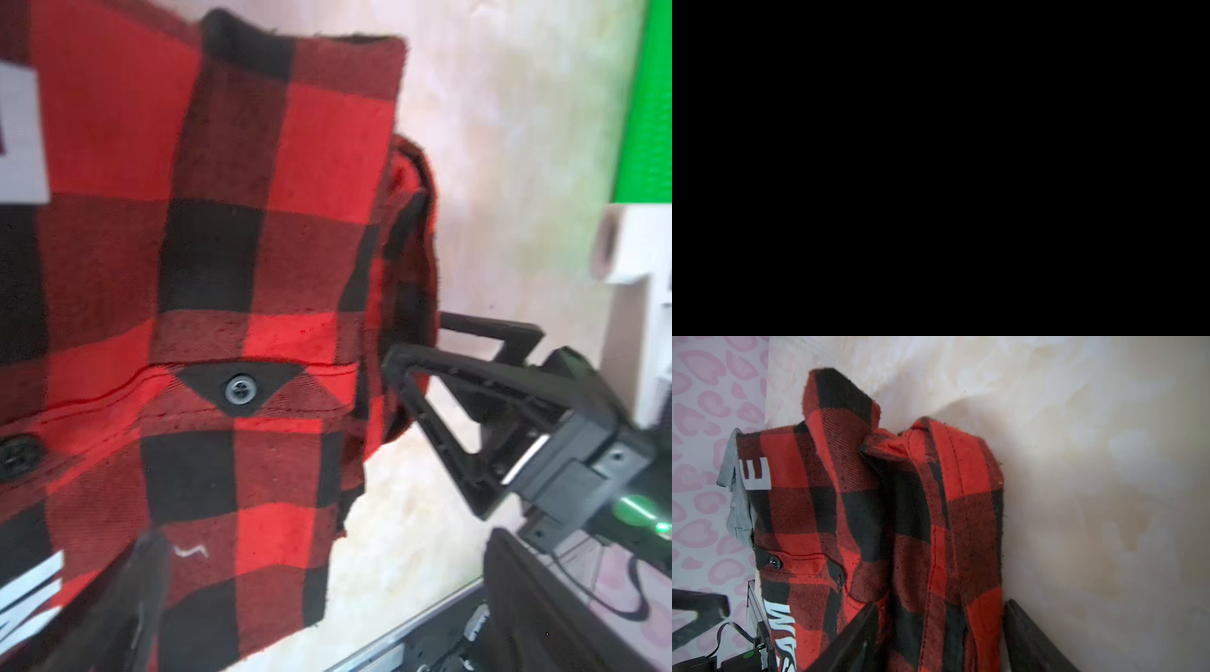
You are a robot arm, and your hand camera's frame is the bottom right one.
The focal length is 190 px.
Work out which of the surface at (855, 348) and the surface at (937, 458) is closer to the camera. That's the surface at (937, 458).
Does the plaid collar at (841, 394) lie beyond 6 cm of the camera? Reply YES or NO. YES
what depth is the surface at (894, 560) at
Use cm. It's about 11.5 cm away.
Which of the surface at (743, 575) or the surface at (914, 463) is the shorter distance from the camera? The surface at (914, 463) is nearer.
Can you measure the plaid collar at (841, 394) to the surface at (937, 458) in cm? About 6.0 cm.
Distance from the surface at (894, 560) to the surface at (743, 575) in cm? It's about 75.9 cm.
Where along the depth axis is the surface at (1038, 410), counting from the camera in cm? I'd say 9.1 cm.
